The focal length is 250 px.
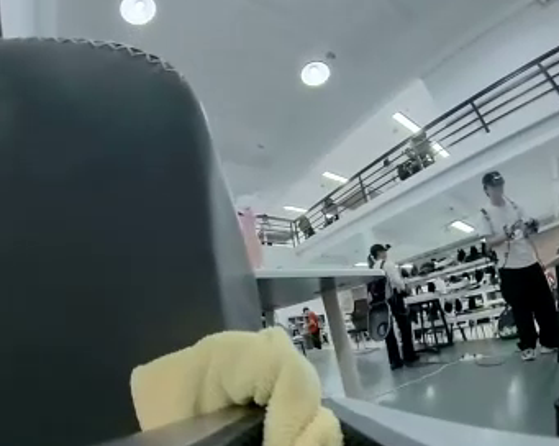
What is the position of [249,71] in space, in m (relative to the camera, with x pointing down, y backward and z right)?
(-3.340, -5.269, -0.664)

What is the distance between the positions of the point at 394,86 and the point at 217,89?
4006 millimetres

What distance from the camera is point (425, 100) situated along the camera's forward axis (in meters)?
5.435

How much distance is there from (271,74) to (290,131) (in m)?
1.848

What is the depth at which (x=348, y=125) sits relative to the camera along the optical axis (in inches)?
259.46

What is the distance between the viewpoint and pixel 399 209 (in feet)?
14.093

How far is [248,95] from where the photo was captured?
5.892 metres

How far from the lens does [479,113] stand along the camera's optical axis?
3397 millimetres

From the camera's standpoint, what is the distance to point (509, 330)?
2357 mm

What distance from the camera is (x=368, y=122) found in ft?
20.951

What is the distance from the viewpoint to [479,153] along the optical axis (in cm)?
316.6

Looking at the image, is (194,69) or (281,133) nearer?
(194,69)

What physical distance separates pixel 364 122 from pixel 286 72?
95.06 inches

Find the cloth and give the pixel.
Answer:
(268, 423)

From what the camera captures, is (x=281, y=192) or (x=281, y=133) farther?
(x=281, y=192)

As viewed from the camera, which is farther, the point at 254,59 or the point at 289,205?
the point at 289,205

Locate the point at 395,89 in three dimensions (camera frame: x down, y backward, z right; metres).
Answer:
(-3.240, -5.351, 2.613)

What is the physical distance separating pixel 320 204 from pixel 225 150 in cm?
330.4
